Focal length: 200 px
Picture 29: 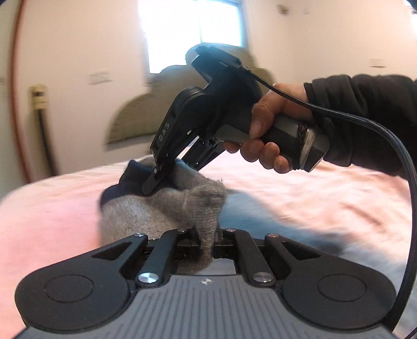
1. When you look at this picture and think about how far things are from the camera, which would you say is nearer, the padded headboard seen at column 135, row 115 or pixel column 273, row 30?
the padded headboard seen at column 135, row 115
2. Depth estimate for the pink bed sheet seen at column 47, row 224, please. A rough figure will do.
0.33 m
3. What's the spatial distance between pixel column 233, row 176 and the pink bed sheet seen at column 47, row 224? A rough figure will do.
0.49 m
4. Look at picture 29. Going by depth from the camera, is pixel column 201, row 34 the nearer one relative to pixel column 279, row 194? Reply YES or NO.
NO
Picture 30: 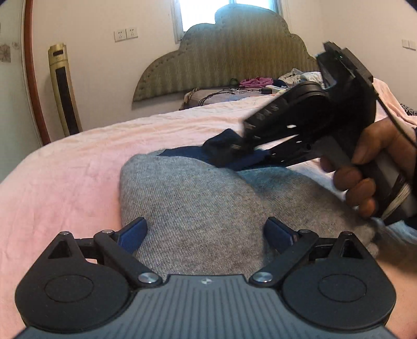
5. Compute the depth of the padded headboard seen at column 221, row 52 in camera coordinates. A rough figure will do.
1.37 m
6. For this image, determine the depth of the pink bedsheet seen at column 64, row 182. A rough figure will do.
0.29 m
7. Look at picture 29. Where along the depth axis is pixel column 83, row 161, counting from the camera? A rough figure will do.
1.35 m
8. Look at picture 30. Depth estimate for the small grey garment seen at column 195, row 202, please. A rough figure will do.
0.15 m
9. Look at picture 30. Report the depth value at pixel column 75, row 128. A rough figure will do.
1.01 m
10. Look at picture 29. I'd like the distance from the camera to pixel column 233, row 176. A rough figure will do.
0.52 m
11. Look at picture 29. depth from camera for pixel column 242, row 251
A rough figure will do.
0.08 m
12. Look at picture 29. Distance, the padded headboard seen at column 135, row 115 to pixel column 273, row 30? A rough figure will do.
1.94 m
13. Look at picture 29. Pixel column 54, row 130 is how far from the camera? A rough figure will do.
1.15 m
